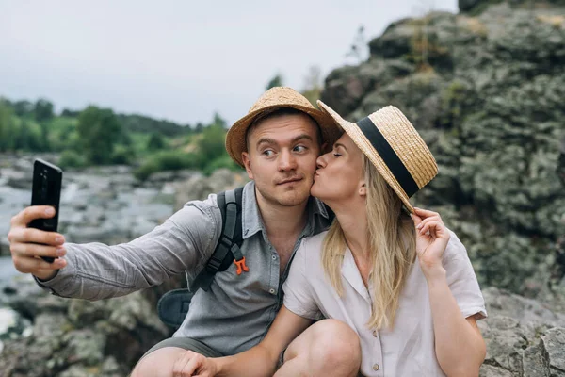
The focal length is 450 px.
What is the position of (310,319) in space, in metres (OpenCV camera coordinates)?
(0.20, 0.94, 3.23)

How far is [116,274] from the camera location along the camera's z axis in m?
2.61

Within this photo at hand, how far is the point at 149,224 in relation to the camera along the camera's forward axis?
19938 millimetres

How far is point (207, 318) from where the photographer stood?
3396mm

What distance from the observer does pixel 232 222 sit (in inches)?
126

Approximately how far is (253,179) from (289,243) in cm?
56

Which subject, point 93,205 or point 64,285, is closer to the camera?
point 64,285

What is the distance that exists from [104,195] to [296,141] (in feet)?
85.0

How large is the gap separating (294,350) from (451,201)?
7407 millimetres

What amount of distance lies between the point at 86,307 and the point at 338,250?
802cm

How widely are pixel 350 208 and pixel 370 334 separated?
812 mm

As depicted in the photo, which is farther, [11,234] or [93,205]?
[93,205]

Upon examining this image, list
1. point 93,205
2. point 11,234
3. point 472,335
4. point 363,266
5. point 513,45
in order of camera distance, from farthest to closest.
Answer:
point 93,205, point 513,45, point 363,266, point 472,335, point 11,234

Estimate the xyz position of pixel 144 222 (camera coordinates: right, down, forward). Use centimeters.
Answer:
(-628, 157, 2034)

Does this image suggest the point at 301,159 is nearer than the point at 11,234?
No

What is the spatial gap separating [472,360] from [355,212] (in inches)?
43.3

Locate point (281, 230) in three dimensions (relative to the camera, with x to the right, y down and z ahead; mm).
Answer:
(-11, 320, 3410)

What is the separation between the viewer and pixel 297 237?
11.3ft

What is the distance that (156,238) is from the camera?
2.89m

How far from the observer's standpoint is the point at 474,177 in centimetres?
920

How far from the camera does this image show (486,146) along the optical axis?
972cm

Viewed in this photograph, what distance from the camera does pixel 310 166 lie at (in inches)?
125

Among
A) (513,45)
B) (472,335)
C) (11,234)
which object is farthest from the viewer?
(513,45)
